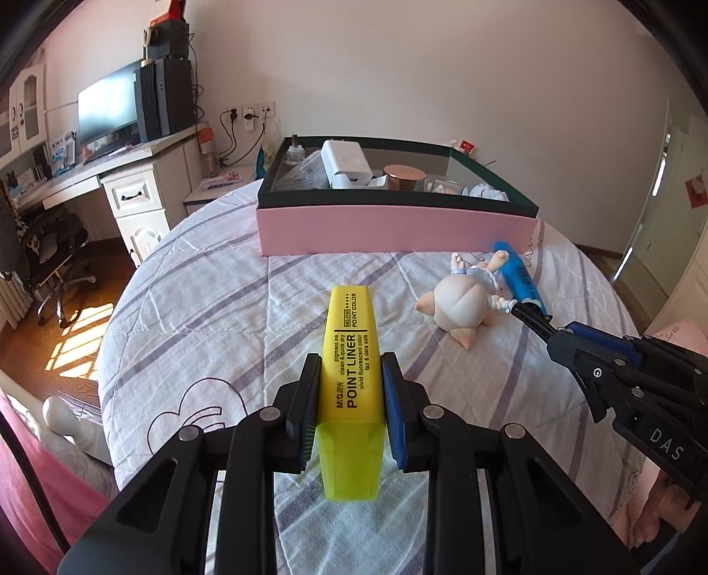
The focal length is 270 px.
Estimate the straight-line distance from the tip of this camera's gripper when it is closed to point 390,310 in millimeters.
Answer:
68

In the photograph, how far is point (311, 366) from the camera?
0.346 feet

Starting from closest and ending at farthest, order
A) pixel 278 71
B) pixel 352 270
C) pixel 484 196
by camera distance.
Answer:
pixel 352 270 < pixel 484 196 < pixel 278 71

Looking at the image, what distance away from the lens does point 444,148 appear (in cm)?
39.5

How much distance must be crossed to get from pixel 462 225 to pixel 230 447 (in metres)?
0.244

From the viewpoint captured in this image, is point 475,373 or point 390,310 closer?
point 475,373

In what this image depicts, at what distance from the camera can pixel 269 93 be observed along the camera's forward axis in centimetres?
103.1

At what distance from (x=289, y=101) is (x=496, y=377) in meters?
1.400

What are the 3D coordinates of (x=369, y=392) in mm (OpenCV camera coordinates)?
(8, 38, 98)

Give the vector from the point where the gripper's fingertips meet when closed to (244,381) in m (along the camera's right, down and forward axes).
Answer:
(-0.057, 0.015, 0.007)

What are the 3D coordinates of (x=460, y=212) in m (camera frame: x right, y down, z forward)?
(0.101, -0.071, 0.223)

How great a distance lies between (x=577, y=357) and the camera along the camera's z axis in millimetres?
102

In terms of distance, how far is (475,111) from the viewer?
1.128 m

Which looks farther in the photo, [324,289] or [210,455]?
[324,289]

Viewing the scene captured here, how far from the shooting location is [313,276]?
0.210m

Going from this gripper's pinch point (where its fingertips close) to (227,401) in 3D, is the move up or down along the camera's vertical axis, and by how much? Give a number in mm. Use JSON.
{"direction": "down", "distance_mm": 24}

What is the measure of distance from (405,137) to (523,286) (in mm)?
1325

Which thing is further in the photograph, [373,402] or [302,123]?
[302,123]

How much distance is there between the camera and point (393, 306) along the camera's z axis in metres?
0.191

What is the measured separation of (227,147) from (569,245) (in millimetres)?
1454

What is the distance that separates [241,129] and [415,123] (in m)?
0.889

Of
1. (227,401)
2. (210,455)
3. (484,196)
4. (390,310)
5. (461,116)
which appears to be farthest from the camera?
(461,116)

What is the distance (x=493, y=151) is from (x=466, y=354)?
161.6cm

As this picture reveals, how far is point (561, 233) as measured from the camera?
1.675 m

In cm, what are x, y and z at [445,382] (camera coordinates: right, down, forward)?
(5.7, 5.3, 14.6)

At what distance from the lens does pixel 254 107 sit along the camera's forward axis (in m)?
1.068

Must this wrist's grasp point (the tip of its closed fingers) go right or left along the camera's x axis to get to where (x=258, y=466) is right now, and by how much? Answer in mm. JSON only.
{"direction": "left", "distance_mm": 22}
